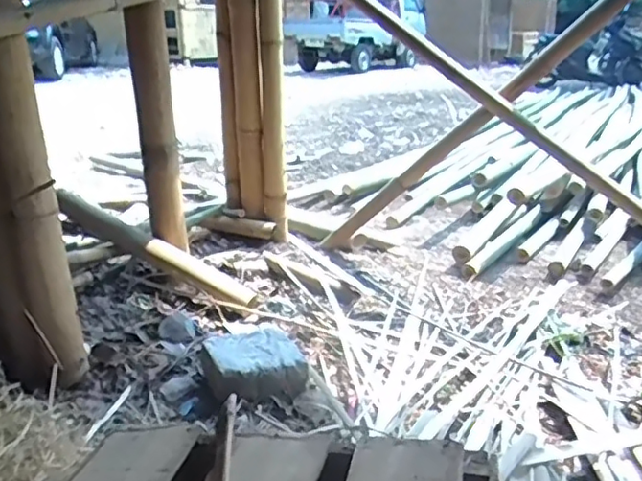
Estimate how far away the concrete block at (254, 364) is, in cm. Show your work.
Edges: (200, 363), (308, 363)
Physical size ≈ 24.5 cm
Size in pixels = 308 - 200 = 108 px
Focal length ≈ 610 px
Depth = focal length · physical size / size in pixels = 610 · 24.5 / 108 = 138.4 cm
